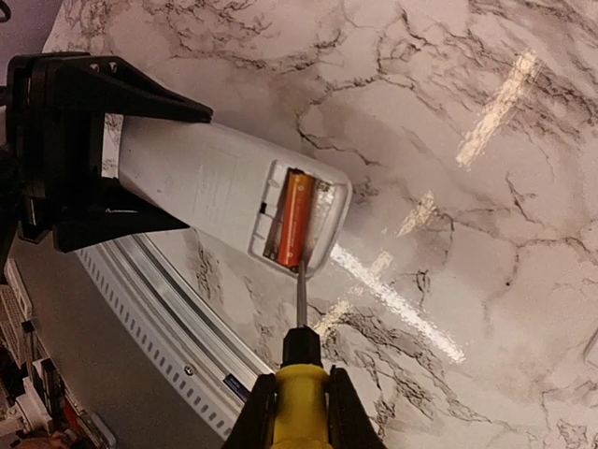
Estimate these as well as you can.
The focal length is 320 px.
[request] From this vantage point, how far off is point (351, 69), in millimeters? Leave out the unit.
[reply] 173
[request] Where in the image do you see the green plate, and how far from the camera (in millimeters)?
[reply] not in frame
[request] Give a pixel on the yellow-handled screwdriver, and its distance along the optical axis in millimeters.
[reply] (299, 393), 83 millimetres
